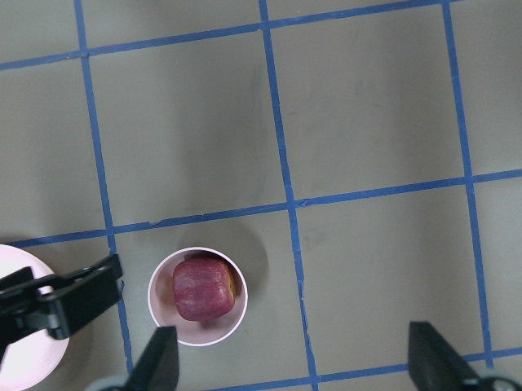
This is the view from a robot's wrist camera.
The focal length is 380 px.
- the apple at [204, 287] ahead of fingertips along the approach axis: 11 inches
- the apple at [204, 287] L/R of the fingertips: left
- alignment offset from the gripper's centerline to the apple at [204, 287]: 3 inches left and 3 inches down
